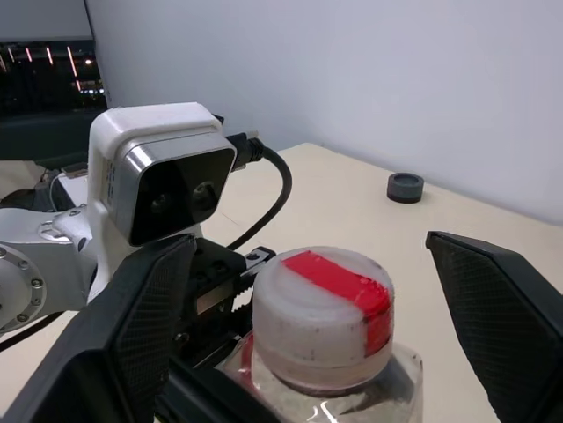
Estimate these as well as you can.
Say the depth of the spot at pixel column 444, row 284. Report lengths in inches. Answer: Around 3.7 inches.
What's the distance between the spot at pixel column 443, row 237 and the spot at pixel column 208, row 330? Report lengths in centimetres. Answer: Around 10.2 centimetres.
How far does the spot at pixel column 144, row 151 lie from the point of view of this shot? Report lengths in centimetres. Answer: Around 10.6 centimetres.
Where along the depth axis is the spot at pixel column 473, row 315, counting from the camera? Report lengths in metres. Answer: Around 0.080 metres.
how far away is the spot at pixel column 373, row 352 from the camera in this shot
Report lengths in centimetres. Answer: Around 8.6 centimetres.
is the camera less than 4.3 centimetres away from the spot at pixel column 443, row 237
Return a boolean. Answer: False
